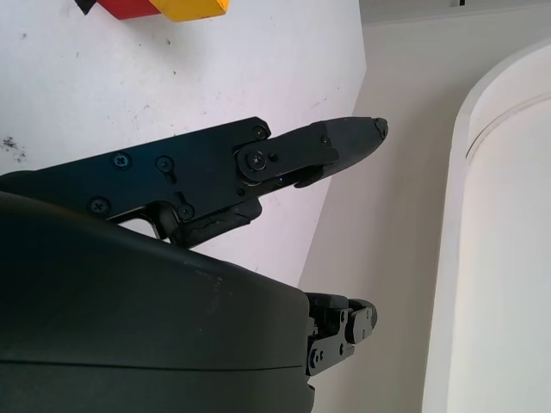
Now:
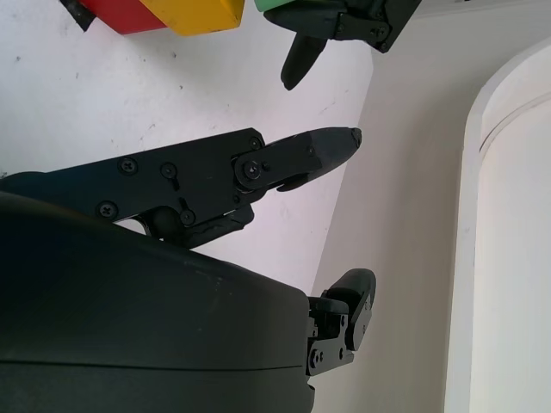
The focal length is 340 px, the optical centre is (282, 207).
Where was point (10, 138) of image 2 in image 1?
[13, 108]
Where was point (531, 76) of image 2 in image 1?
[519, 80]
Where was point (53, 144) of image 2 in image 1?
[53, 117]
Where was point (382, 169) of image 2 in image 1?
[374, 167]
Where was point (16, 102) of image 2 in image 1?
[20, 76]
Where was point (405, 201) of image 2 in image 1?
[395, 199]
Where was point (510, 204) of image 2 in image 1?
[495, 203]
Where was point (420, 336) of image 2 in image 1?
[405, 329]
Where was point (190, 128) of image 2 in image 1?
[182, 112]
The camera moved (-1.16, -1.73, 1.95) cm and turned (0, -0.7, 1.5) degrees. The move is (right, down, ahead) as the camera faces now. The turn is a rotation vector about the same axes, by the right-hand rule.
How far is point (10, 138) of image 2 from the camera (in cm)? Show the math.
Same point in image 1: (13, 108)
Lens distortion: small
Without the rotation = (13, 108) rotated by (0, 0.7, -1.5) degrees = (17, 116)
Disparity in y = 116 - 138 = -22 px
Pixels from centre = 116 - 207 = -91 px
Depth = (focal length * move down - pixels from centre * move ahead) / disparity = (340 * (-1.73) - (-91) * 1.95) / (-22) = (-588.2 - (-177.45)) / (-22) = -410.75 / (-22) = 18.7 cm
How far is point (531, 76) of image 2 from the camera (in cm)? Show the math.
Same point in image 1: (519, 80)
Lens distortion: small
Without the rotation = (519, 80) rotated by (0, 0.7, -1.5) degrees = (522, 73)
Disparity in x = 522 - 531 = -9 px, too small to triangulate
Estimated depth ≈ 91.5 cm
